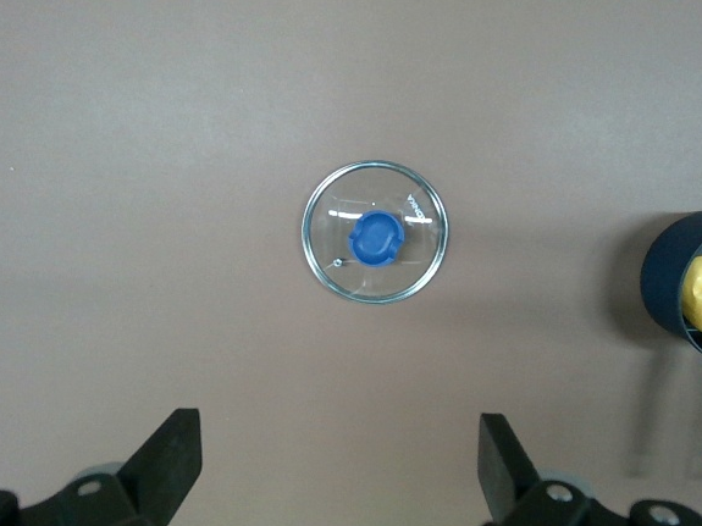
Check whether the lid sits less than 17 cm away from the jaw tips. (yes/no)
Answer: No.
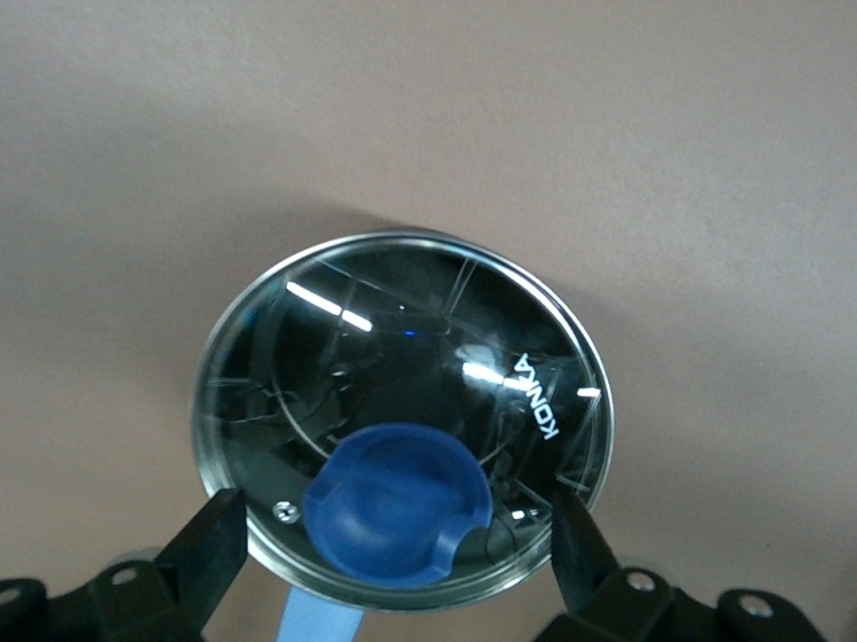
Check whether the lid near (409, 327) sits less than 13 cm away from the jaw tips. (yes/no)
Answer: Yes.
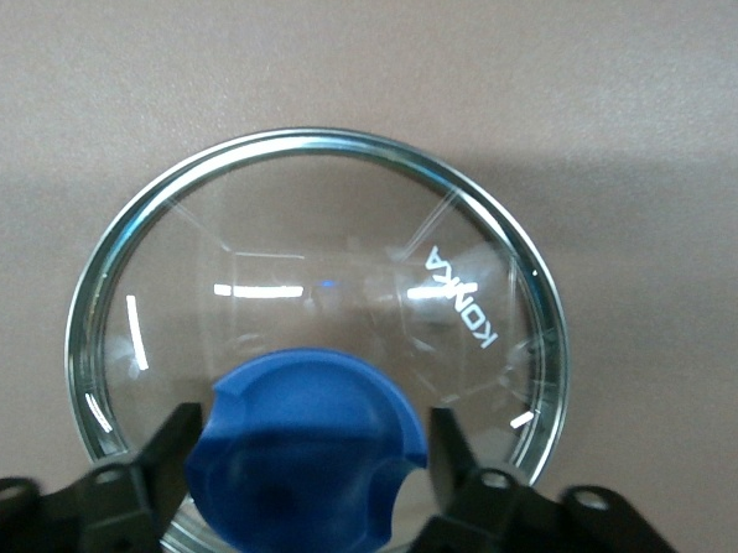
Check whether the lid near (339, 240) sits less than 4 cm away from the jaw tips. (yes/no)
Answer: No.
